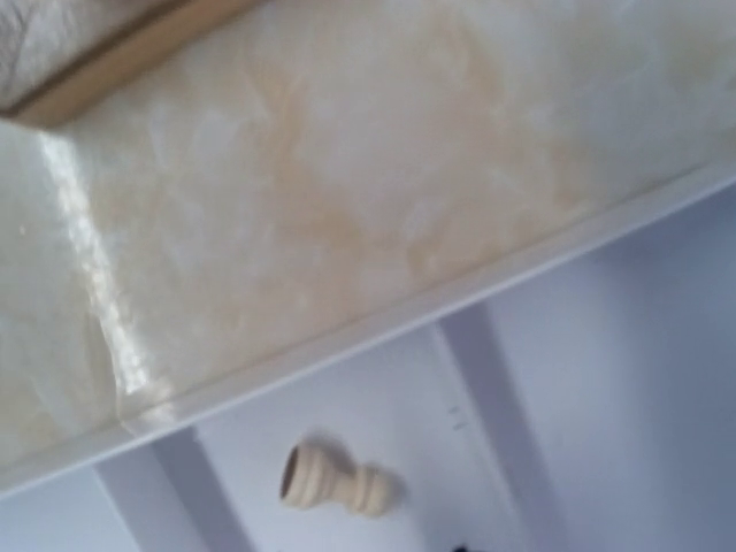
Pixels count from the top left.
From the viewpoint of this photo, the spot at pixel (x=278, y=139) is 14.7 cm away.
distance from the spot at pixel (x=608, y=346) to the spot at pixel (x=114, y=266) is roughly 13.4 cm
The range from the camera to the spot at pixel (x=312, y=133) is 14.7 cm.
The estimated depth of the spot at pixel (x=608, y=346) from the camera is 15.3 cm.
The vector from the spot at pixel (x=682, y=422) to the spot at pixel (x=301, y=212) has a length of 12.4 cm.
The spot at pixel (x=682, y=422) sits 15.6 cm from the camera.
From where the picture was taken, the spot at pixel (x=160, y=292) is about 14.8 cm away.
